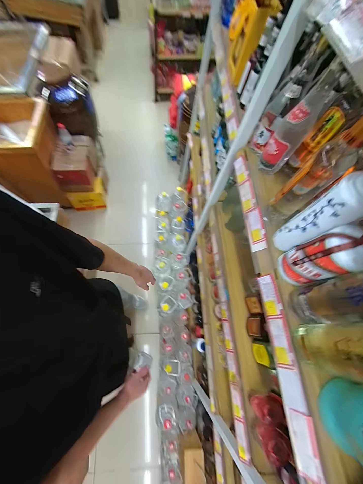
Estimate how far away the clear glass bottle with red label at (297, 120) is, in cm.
43.8
